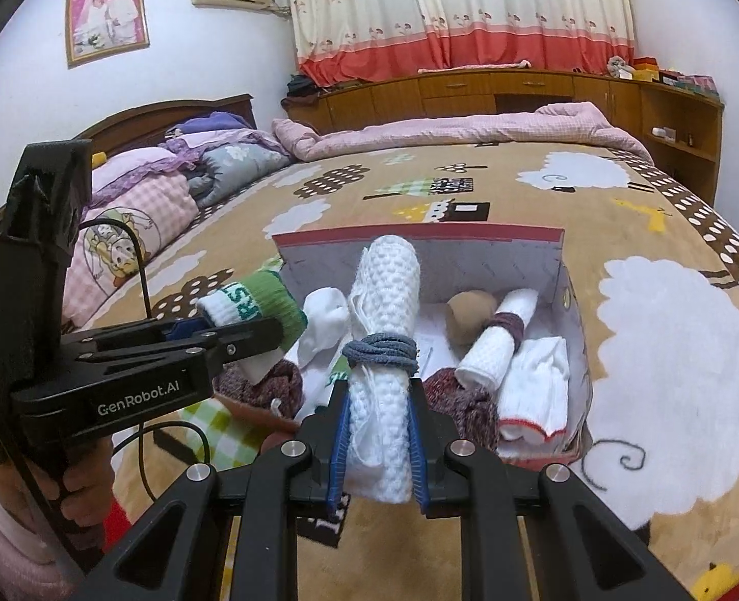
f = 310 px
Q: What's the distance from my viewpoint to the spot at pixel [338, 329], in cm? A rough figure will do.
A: 27 centimeters.
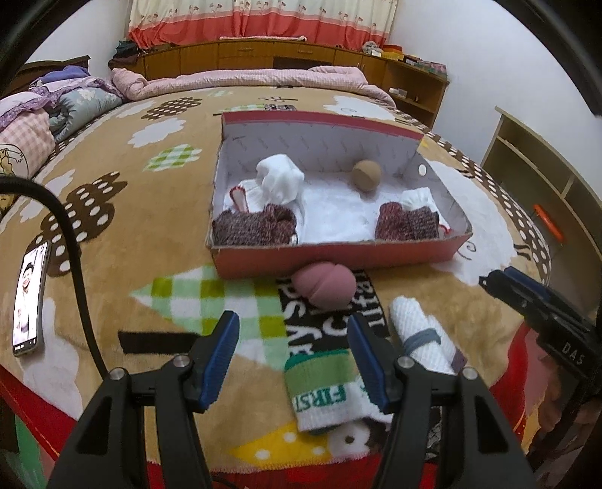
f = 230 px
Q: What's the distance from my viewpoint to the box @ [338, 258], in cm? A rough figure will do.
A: 19 centimeters.
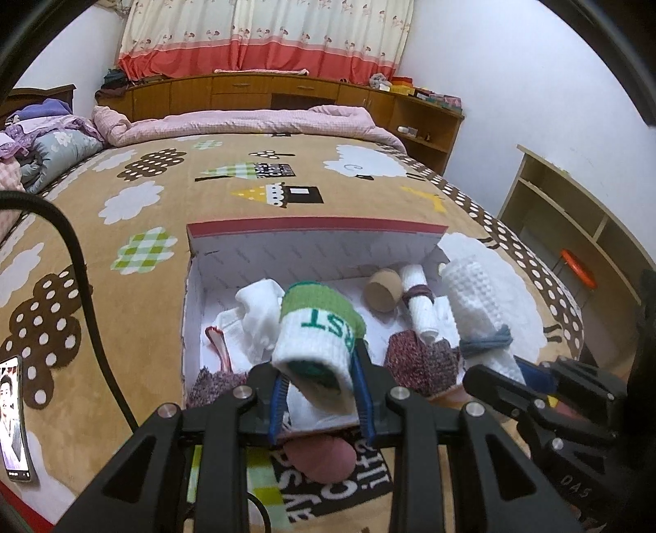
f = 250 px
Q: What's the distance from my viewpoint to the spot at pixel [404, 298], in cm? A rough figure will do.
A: 25 centimeters.
